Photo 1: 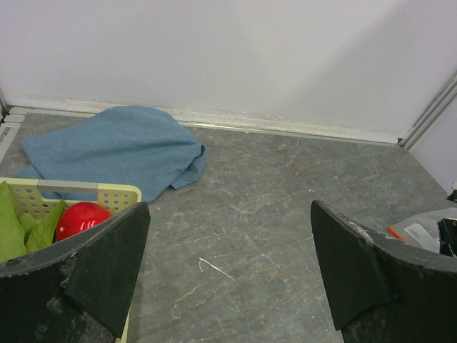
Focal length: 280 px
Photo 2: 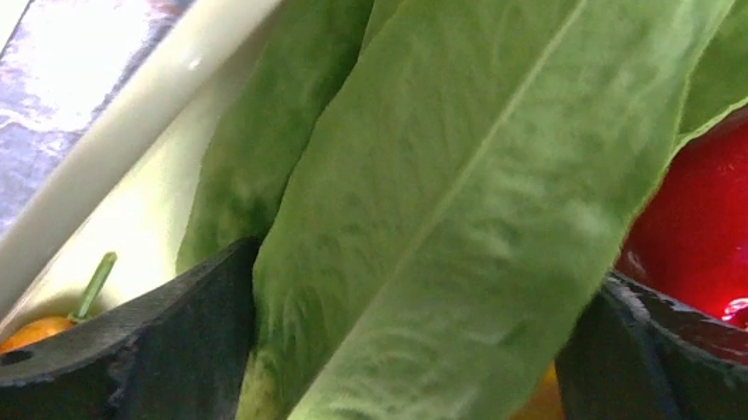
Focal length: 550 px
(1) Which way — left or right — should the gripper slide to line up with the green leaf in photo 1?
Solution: Left.
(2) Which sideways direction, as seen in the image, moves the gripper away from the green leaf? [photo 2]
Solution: Left.
